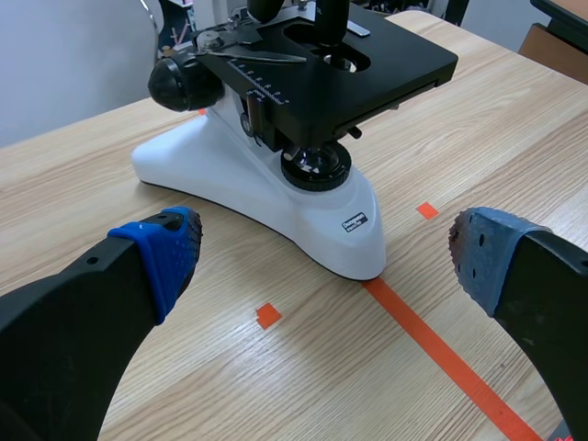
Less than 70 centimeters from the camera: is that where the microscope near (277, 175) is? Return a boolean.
True
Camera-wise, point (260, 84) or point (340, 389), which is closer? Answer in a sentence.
Pretty sure it's point (260, 84).
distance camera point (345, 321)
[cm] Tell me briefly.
31.8 centimeters from the camera.
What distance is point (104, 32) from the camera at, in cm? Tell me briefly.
Somewhere near 122.1 centimeters.
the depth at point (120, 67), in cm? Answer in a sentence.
The depth is 132.1 centimeters.
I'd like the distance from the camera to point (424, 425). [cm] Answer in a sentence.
I'd say 26.7 centimeters.
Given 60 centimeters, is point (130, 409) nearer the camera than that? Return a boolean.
True
